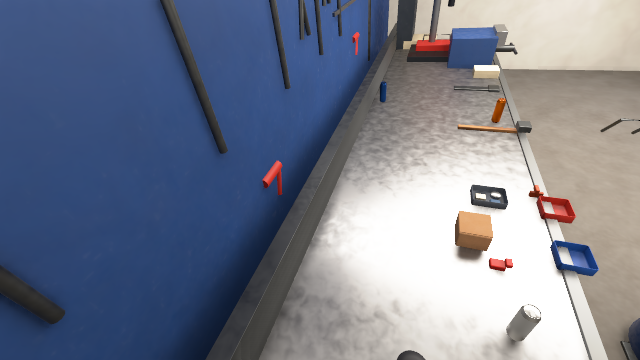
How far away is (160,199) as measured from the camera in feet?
3.00

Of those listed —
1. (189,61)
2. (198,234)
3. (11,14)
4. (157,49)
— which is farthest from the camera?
(198,234)

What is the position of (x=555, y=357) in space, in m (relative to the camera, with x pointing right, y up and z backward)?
(0.820, -0.618, -0.988)

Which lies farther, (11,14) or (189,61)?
(189,61)

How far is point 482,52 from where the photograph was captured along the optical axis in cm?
291.2

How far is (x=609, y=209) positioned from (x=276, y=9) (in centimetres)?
320.4

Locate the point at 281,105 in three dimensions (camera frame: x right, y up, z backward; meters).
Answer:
(-0.218, 0.421, -1.604)

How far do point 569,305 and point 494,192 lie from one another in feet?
2.07

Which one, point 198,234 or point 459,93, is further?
point 459,93

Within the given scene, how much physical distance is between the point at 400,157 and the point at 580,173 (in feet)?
7.60

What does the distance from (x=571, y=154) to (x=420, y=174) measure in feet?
8.37

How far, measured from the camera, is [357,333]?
1112mm

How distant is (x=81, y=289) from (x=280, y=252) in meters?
0.64

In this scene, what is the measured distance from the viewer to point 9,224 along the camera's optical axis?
1.890 ft

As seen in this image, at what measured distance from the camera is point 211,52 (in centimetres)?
103.9

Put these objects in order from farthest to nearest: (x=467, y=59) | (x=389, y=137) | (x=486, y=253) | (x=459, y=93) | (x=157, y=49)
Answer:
1. (x=467, y=59)
2. (x=459, y=93)
3. (x=389, y=137)
4. (x=486, y=253)
5. (x=157, y=49)

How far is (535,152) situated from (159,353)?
3871 mm

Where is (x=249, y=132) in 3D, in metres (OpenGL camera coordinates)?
(-0.333, 0.224, -1.340)

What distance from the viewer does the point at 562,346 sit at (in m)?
1.01

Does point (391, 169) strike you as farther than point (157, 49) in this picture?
Yes

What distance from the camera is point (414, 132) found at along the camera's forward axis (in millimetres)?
2184

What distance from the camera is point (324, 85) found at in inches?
87.84

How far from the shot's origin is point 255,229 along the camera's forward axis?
4.982ft
